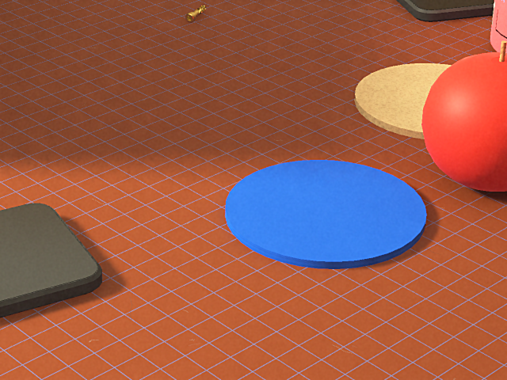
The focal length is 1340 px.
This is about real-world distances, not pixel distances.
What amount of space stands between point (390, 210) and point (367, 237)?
2.9 centimetres

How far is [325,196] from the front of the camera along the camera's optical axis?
658 mm

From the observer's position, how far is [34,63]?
0.80m

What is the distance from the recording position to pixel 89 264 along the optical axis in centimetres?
59.4

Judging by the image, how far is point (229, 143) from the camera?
714 mm

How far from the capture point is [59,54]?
2.664ft

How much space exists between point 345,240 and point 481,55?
0.391ft

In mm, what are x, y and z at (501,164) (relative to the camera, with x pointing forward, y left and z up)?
(639, -118, 12)

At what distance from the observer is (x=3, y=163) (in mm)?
691

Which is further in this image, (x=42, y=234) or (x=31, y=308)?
(x=42, y=234)

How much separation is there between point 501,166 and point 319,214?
3.53 inches

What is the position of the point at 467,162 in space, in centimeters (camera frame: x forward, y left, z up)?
(64.4, -10.3, 1.3)

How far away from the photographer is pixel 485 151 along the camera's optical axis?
2.091 feet

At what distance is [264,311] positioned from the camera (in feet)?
1.90

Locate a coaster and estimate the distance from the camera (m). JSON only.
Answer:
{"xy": [325, 214], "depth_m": 0.644}

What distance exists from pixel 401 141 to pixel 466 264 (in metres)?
0.12

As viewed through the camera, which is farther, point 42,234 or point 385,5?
point 385,5

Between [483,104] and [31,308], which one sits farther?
[483,104]
